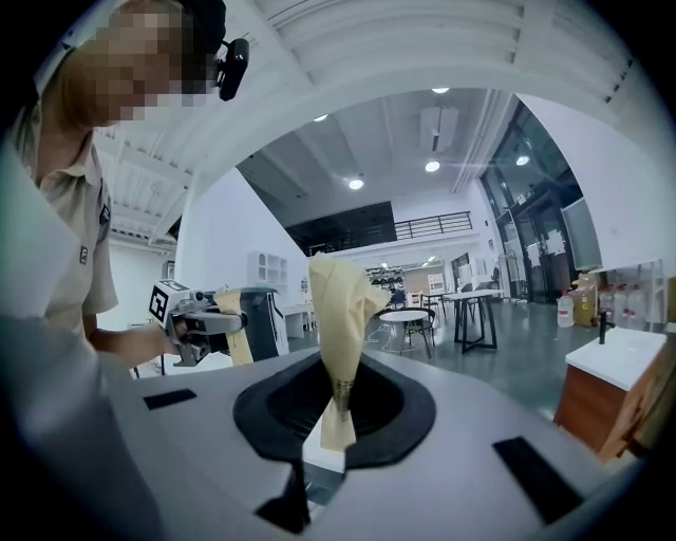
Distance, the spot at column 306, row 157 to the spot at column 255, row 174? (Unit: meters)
approx. 2.49 m

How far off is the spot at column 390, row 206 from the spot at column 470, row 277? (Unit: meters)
approx. 4.79 m

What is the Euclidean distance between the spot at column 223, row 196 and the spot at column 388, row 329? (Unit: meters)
approx. 4.36 m

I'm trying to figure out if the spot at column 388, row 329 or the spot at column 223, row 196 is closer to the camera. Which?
the spot at column 223, row 196

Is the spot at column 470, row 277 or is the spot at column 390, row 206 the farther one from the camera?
the spot at column 390, row 206

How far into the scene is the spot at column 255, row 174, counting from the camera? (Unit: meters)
approx. 6.01 m

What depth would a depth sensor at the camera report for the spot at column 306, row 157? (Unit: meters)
approx. 5.72 m

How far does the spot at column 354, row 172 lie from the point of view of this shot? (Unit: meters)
approx. 6.61 m

